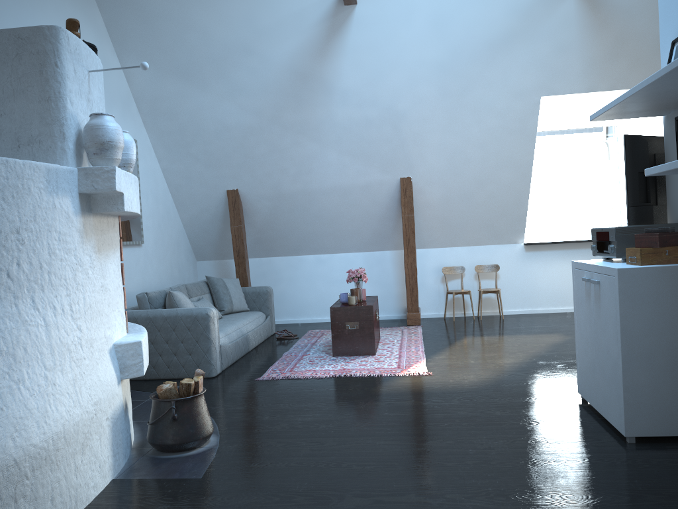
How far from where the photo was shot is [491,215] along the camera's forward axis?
7.61m

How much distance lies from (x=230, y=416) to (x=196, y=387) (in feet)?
2.05

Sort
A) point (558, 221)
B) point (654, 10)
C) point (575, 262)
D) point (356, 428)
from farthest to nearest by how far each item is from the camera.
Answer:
1. point (558, 221)
2. point (654, 10)
3. point (575, 262)
4. point (356, 428)

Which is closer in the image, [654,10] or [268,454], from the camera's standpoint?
[268,454]

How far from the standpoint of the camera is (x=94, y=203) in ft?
10.2

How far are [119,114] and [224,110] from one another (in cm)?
115

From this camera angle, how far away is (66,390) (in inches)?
104

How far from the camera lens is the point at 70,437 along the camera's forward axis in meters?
2.59

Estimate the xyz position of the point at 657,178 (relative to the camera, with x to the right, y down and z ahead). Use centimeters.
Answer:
(210, -50, 387)

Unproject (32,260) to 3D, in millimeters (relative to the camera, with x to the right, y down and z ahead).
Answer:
(-1382, 25, 2644)

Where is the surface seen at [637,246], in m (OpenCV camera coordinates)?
(1.62, -0.04, 3.18)

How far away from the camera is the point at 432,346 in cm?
600

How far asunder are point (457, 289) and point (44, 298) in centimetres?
596

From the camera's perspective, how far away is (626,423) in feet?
10.1

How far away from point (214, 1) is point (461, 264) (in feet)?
14.7

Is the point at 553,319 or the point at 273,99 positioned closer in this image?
the point at 273,99

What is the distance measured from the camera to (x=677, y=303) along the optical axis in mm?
3017

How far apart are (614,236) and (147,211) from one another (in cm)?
525

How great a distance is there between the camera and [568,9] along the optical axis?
582 centimetres

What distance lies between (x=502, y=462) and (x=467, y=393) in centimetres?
129

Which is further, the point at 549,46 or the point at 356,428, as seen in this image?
the point at 549,46

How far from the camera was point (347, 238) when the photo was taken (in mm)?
7996

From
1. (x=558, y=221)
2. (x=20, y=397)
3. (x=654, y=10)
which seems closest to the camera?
(x=20, y=397)
